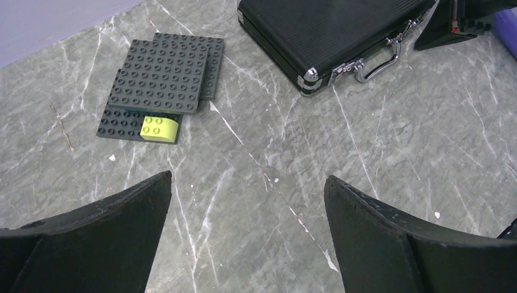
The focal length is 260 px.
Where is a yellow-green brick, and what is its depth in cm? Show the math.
Pixel: (158, 130)
Endpoints: (142, 127), (177, 131)
Size in pixels = sqrt((177 - 142)^2 + (131 - 127)^2) = 35 px
Real size ≈ 5.2 cm
Depth = focal length * real size / size in pixels = 260 * 5.2 / 35 = 38.6 cm
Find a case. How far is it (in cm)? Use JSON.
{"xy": [318, 36], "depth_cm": 41.9}
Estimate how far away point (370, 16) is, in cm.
43.6
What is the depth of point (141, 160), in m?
0.41
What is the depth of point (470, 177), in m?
0.41
